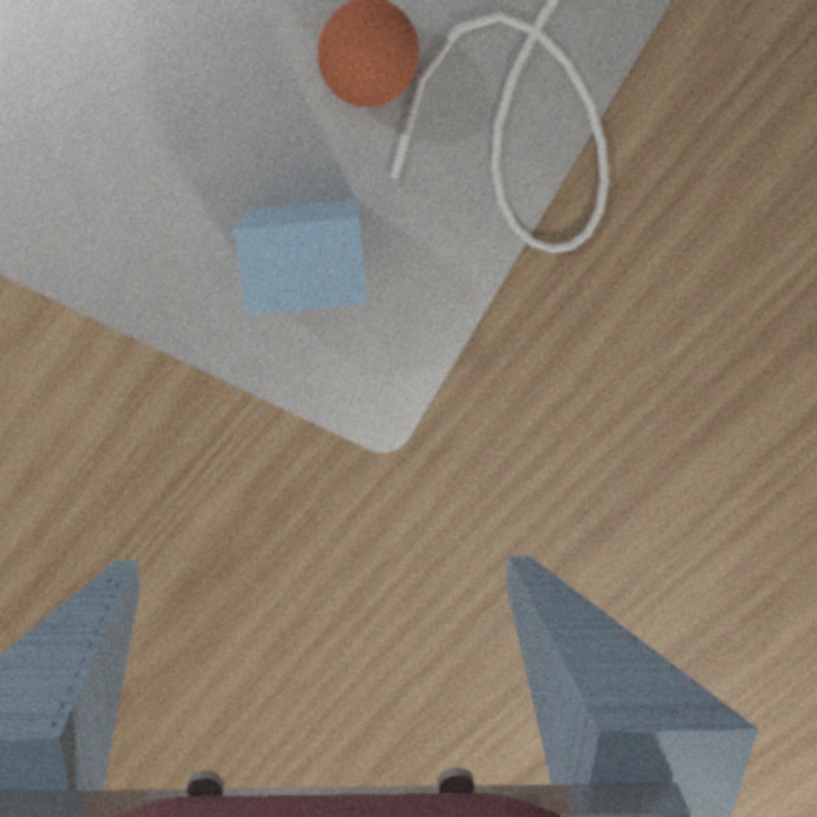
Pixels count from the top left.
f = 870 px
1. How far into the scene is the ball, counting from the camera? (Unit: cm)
34.6
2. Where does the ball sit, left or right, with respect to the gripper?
right
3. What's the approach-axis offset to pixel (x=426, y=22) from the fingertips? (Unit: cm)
27.2
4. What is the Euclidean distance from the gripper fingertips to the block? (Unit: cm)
21.2
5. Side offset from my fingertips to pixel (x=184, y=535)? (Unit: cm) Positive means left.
7.1
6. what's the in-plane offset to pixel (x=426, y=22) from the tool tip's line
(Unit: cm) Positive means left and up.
-4.9, 8.7
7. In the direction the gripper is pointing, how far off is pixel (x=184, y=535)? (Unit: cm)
25.1
